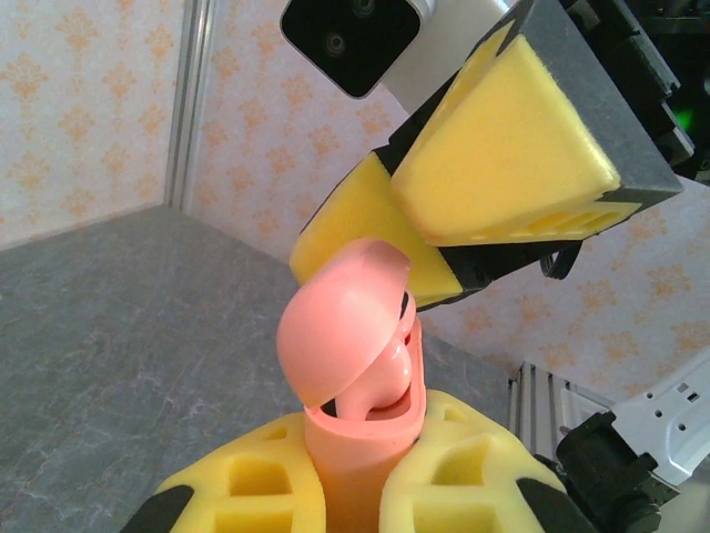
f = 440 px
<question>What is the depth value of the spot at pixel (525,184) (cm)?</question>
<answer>approximately 7.9 cm</answer>
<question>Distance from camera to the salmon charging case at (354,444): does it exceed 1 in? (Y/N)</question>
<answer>Y</answer>
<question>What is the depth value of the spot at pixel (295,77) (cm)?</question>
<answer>approximately 71.9 cm</answer>
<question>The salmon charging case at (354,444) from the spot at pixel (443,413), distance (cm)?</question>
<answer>approximately 2.3 cm</answer>
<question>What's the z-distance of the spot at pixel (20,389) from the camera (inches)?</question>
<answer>approximately 16.5 in</answer>
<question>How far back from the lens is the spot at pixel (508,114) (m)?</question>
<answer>approximately 0.079 m</answer>
